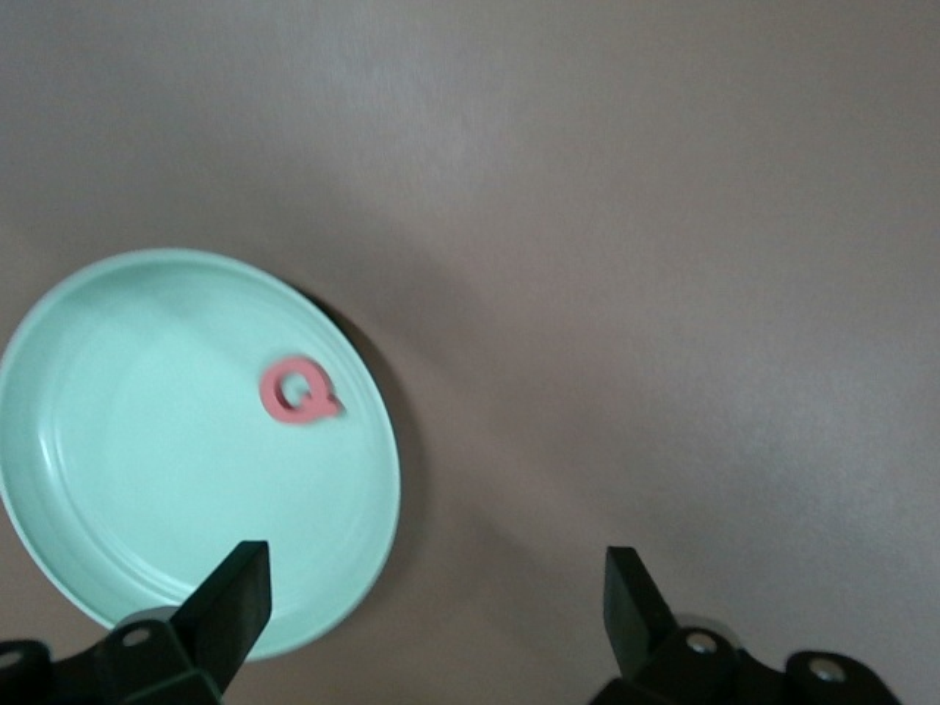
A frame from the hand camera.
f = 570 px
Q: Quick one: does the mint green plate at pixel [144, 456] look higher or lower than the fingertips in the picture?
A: higher
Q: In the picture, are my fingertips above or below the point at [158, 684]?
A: above
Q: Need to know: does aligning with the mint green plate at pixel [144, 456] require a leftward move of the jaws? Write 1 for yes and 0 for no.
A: 1
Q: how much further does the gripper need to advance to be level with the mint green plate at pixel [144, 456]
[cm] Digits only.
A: 12.4
